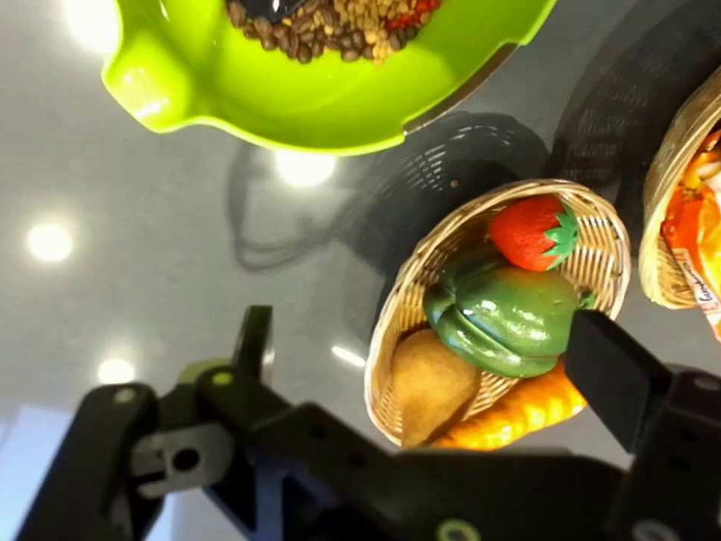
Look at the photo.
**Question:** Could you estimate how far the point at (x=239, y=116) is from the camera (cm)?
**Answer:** It's about 25.0 cm away.

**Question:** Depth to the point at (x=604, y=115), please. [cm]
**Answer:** 36.7 cm from the camera.

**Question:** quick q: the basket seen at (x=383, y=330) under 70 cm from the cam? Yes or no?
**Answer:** Yes.

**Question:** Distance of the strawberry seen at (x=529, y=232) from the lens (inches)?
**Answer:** 12.9 in from the camera.

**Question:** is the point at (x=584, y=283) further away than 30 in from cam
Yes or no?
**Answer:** No.

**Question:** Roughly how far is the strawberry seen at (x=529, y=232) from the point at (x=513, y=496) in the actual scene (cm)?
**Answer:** Estimated: 25.8 cm.

